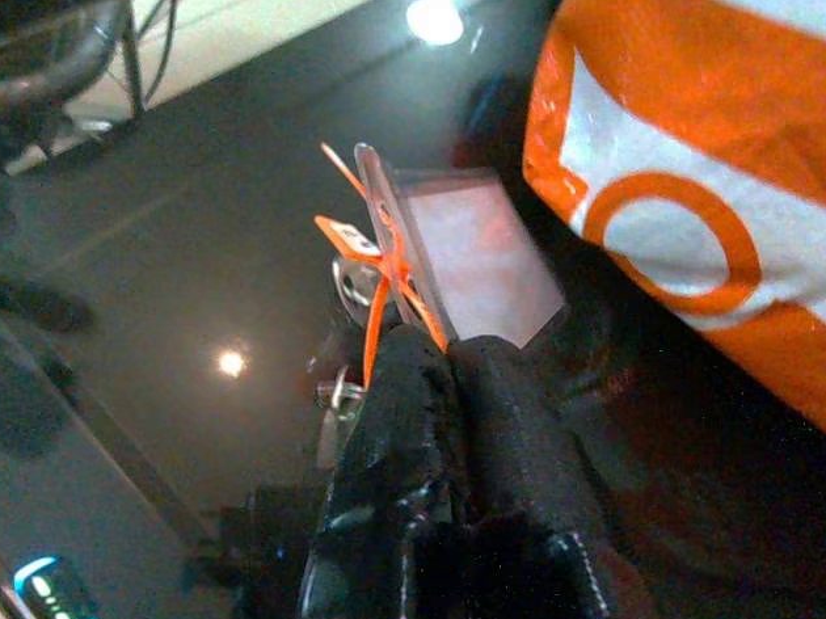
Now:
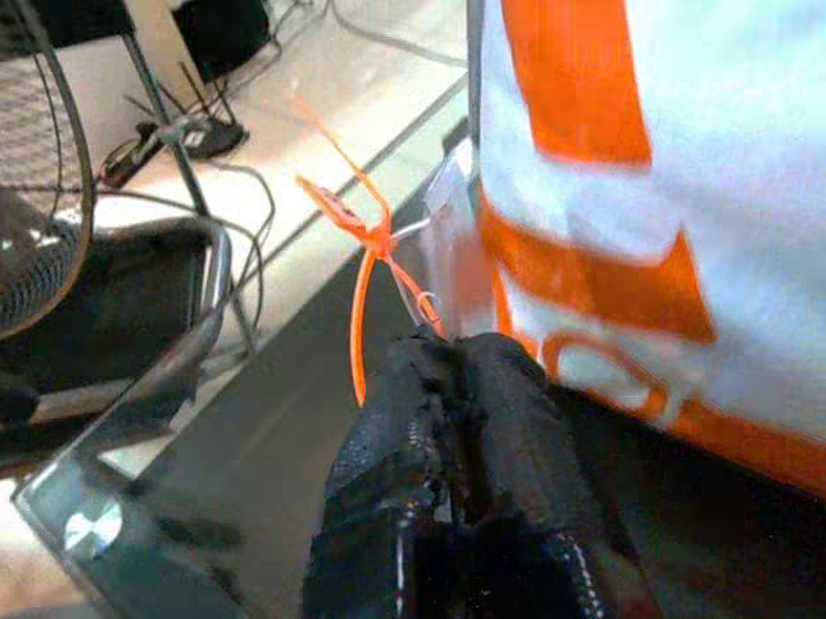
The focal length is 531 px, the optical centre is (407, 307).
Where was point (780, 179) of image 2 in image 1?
out of view
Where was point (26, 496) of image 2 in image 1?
out of view
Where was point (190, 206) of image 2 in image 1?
out of view
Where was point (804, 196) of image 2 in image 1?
out of view
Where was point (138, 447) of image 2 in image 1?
out of view
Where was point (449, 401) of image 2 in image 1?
on the gripper
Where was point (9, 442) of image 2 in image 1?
out of view
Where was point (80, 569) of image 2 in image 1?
out of view
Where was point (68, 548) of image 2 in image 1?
out of view
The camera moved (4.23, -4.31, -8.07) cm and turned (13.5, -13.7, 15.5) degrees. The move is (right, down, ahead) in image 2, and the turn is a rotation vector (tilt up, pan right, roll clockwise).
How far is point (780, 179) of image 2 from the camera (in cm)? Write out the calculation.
Match in image 1: out of view, so can't triangulate
Depth ≈ 12.3 cm
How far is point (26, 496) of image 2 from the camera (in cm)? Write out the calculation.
Match in image 1: out of view, so can't triangulate
Depth ≈ 28.4 cm
